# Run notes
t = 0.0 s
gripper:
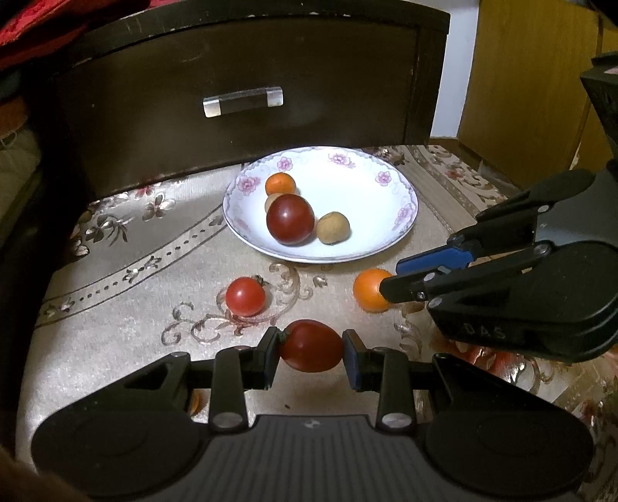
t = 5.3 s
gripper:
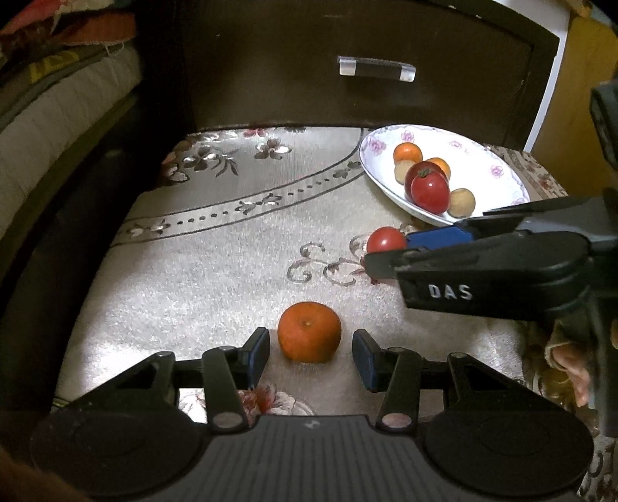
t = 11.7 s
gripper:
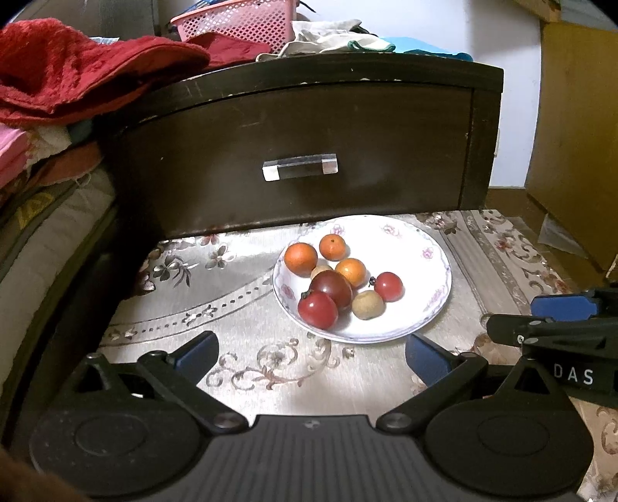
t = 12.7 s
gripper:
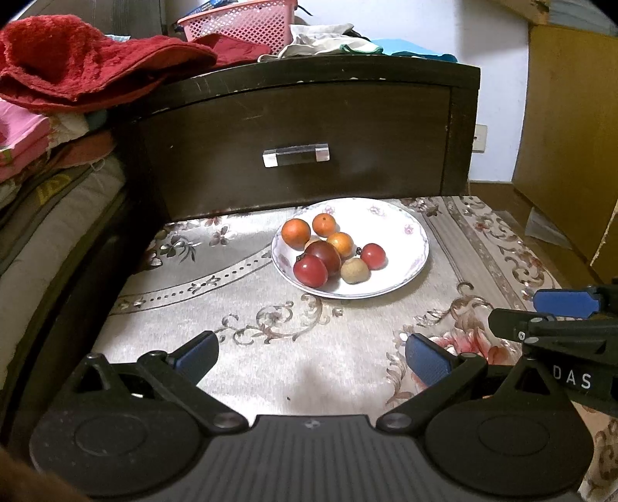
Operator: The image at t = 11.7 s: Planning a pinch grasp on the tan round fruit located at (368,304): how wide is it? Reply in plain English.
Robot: 1.2 inches
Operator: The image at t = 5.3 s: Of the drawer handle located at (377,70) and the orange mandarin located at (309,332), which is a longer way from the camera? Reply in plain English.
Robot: The drawer handle is the more distant one.
